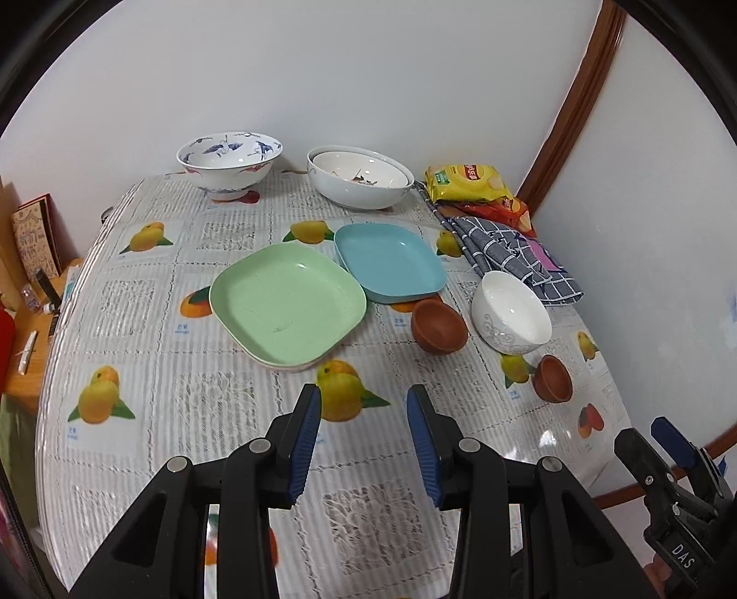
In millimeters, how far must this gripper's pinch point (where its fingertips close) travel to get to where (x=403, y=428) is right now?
145

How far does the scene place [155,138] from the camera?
0.347 metres

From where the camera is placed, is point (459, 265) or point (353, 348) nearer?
point (353, 348)

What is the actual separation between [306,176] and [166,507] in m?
0.568

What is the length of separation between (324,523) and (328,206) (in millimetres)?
447

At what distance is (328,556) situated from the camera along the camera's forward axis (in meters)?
0.166

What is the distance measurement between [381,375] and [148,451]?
237 millimetres

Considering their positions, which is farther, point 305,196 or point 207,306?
point 305,196

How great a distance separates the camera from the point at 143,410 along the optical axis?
188 millimetres

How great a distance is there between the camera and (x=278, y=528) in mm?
171

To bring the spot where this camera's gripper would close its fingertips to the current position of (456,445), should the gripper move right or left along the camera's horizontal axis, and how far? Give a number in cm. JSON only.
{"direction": "right", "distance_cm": 2.8}

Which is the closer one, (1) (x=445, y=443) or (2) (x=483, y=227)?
(1) (x=445, y=443)

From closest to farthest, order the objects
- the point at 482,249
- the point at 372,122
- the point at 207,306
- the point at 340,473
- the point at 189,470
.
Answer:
1. the point at 189,470
2. the point at 340,473
3. the point at 207,306
4. the point at 482,249
5. the point at 372,122

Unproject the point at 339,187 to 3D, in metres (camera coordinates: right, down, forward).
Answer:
(-0.038, -0.204, 0.399)

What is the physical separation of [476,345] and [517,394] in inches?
3.30

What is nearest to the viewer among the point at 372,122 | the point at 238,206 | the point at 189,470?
the point at 189,470

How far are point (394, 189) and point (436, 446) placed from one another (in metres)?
0.411

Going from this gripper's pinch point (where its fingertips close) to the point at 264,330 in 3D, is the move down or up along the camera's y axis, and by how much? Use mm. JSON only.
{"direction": "up", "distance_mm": 25}

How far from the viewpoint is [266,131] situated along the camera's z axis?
1.415 ft

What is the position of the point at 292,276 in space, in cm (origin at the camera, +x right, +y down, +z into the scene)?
(-8.1, -5.1, 31.1)

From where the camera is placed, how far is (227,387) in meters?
0.230

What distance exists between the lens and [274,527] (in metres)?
0.170

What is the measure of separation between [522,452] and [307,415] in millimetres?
288

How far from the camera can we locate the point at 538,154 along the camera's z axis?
58.6 centimetres

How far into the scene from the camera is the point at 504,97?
1.465ft

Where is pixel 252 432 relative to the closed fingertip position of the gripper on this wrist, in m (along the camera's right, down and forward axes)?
(-0.094, 0.059, 0.082)

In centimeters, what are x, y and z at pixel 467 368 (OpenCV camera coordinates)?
(12.3, 5.7, 31.9)
